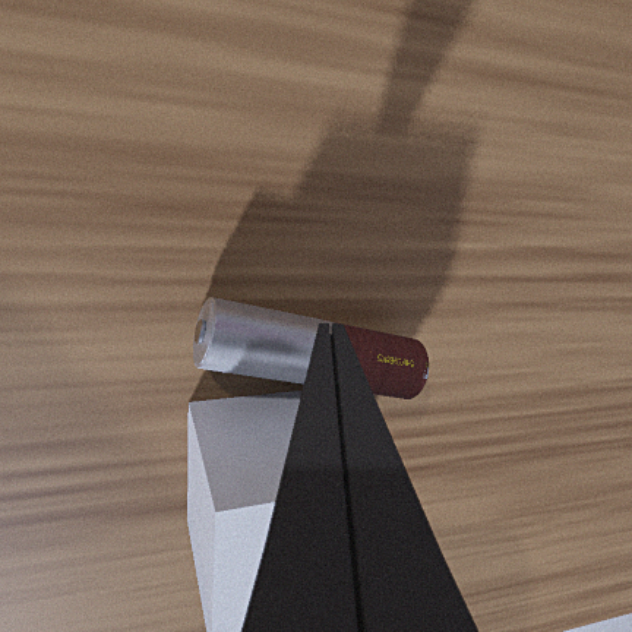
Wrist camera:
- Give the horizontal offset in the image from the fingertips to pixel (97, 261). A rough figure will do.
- Best guess: 6 centimetres to the left.
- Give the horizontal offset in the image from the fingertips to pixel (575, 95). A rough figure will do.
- Best guess: 7 centimetres to the right.
